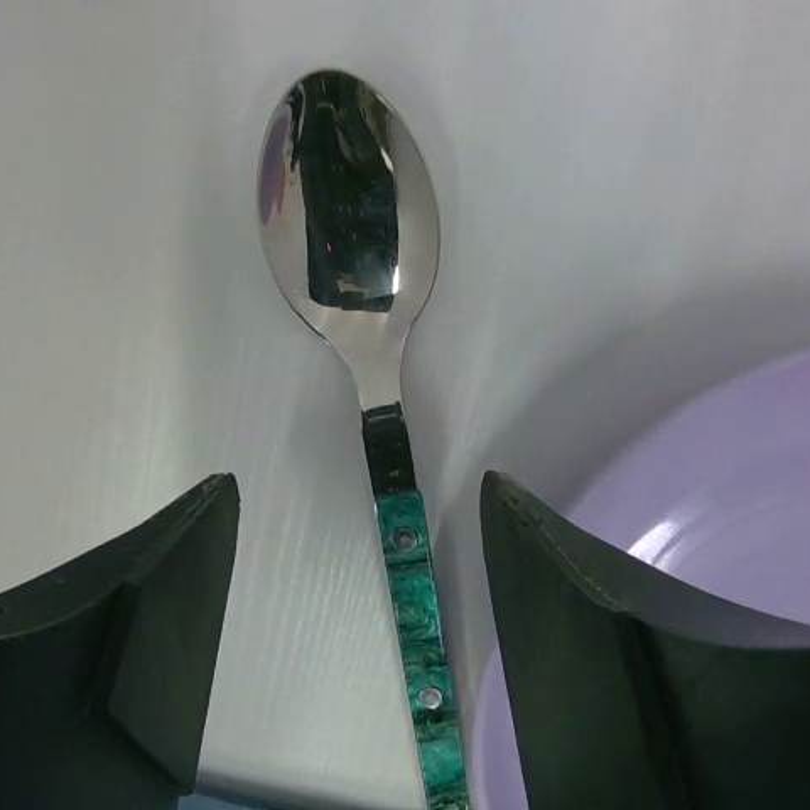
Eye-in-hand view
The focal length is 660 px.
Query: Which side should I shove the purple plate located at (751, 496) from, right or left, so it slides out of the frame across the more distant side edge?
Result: right
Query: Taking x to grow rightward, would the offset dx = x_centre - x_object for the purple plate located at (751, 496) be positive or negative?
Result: negative
